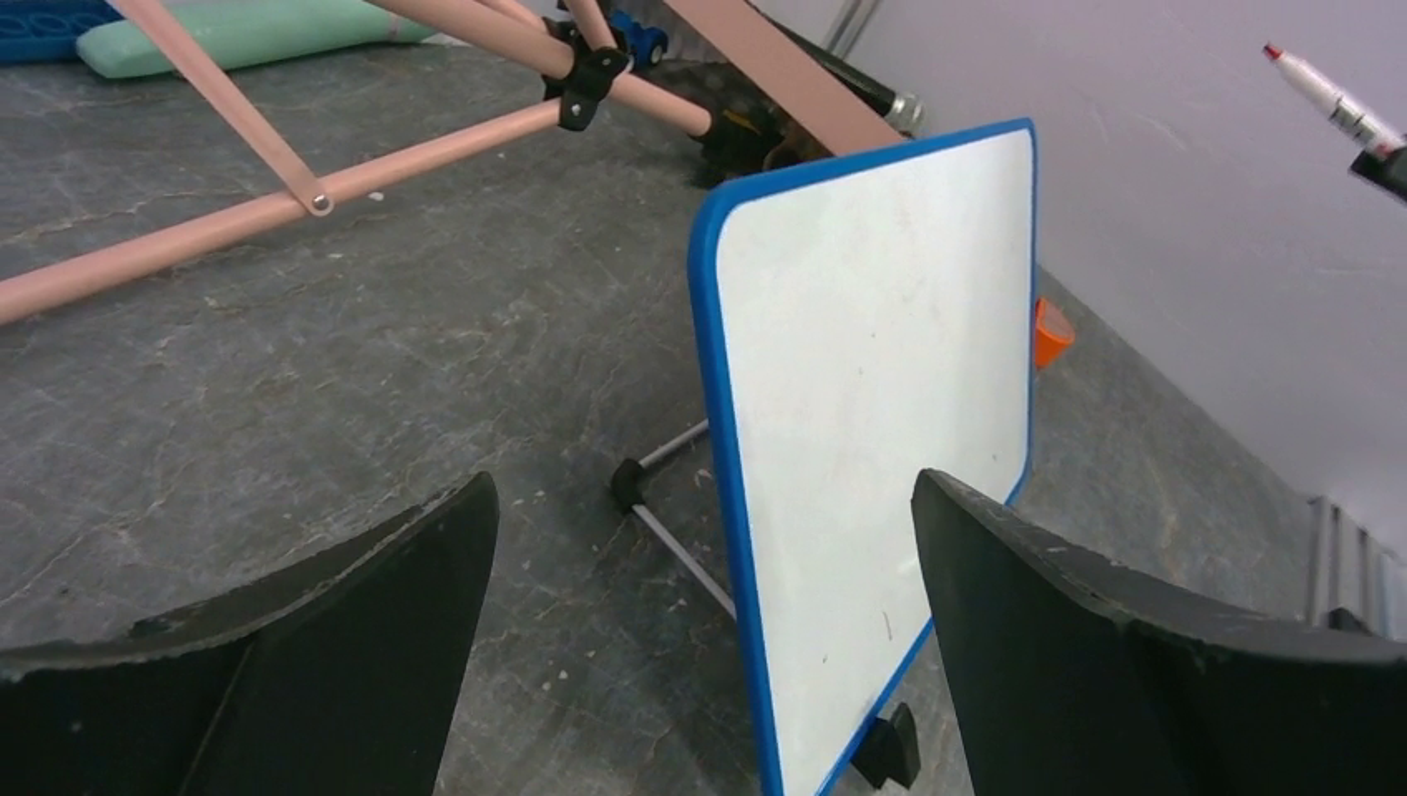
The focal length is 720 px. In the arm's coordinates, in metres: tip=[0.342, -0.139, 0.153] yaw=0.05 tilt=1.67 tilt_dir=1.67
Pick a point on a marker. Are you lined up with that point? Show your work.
Marker: pixel (1356, 120)
Where the gripper would land, going straight down: (540, 738)
Error right in the image ≈ 0.256 m
Error up in the image ≈ 0.204 m
Image right, in the arm's axes = (cos(yaw), sin(yaw)) = (cos(0.05), sin(0.05)) = (0.999, 0.050)
Image up, in the arm's axes = (-sin(yaw), cos(yaw)) = (-0.050, 0.999)
Move = error right · image right + error up · image up = 0.256 · (0.999, 0.050) + 0.204 · (-0.050, 0.999) = (0.246, 0.217) m
New position = tip + move = (0.342, -0.139) + (0.246, 0.217) = (0.588, 0.078) m
Length of the move = √(0.246² + 0.217²) = 0.328 m
Lined up (within 0.02 m)? 0.328 ≥ 0.02, so no
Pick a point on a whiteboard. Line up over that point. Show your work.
Whiteboard: pixel (861, 252)
Where the gripper would land, going straight down: (540, 738)
Error right in the image ≈ 0.049 m
Error up in the image ≈ 0.104 m
Image right, in the arm's axes = (cos(yaw), sin(yaw)) = (cos(0.05), sin(0.05)) = (0.999, 0.050)
Image up, in the arm's axes = (-sin(yaw), cos(yaw)) = (-0.050, 0.999)
Move = error right · image right + error up · image up = 0.049 · (0.999, 0.050) + 0.104 · (-0.050, 0.999) = (0.044, 0.106) m
New position = tip + move = (0.342, -0.139) + (0.044, 0.106) = (0.386, -0.033) m
Length of the move = √(0.044² + 0.106²) = 0.115 m
Lined up before moving (within 0.02 m)? 0.115 ≥ 0.02, so no
